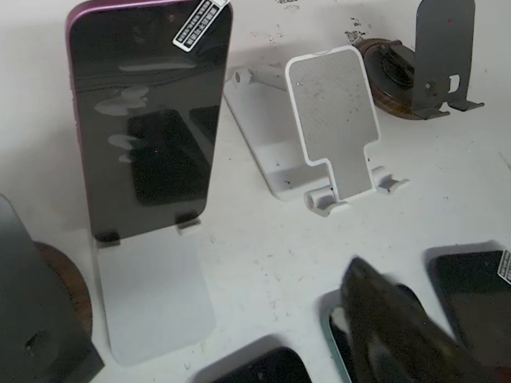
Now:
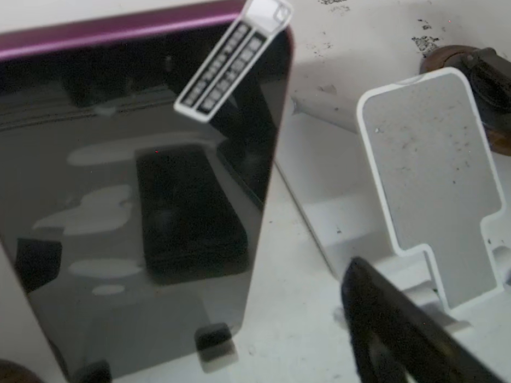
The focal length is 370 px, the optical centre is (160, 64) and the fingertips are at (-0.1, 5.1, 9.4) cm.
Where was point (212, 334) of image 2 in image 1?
[186, 215]
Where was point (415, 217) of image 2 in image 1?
[320, 141]
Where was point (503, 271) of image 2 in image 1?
[377, 179]
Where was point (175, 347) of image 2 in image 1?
[162, 221]
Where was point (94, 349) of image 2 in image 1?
[110, 223]
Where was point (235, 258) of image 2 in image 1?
[195, 165]
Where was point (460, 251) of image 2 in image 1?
[349, 164]
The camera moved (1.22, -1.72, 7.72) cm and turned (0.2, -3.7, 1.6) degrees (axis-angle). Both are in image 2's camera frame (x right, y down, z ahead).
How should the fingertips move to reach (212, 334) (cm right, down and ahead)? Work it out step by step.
Same point in image 1: (186, 215)
Lens distortion: small
Without the rotation = (186, 215) rotated by (-0.2, 3.7, -1.6) degrees = (214, 216)
Disparity in y = 216 − 334 = -118 px
Pixels from centre = 216 − 64 = 152 px
Depth = (focal length × move down − pixels from centre × move ahead) ÷ disparity = (370 × (-1.72) − 152 × 7.72) ÷ (-118) = (-636.4 − 1173.44) ÷ (-118) = -1809.84 ÷ (-118) = 15.3 cm
Right of the camera ≈ 2.2 cm
Down from the camera ≈ 10.5 cm
Offset = (right, down, depth) − fingertips = (2.2, 10.5, 15.3) − (-0.1, 5.1, 9.4) = (2.3, 5.4, 5.9) cm
Is that point where the fingertips would close? no
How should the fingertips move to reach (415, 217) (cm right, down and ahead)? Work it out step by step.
Same point in image 1: (320, 141)
Lens distortion: small
Without the rotation = (320, 141) rotated by (-0.2, 3.7, -1.6) degrees = (352, 140)
Disparity in y = 140 − 217 = -77 px
Pixels from centre = 140 − 64 = 76 px
Depth = (focal length × move down − pixels from centre × move ahead) ÷ disparity = (370 × (-1.72) − 76 × 7.72) ÷ (-77) = (-636.4 − 586.72) ÷ (-77) = -1223.12 ÷ (-77) = 15.9 cm
Right of the camera ≈ 11.0 cm
Down from the camera ≈ 6.1 cm
Offset = (right, down, depth) − fingertips = (11.0, 6.1, 15.9) − (-0.1, 5.1, 9.4) = (11.1, 1.0, 6.5) cm
Is that point where the fingertips would close? no
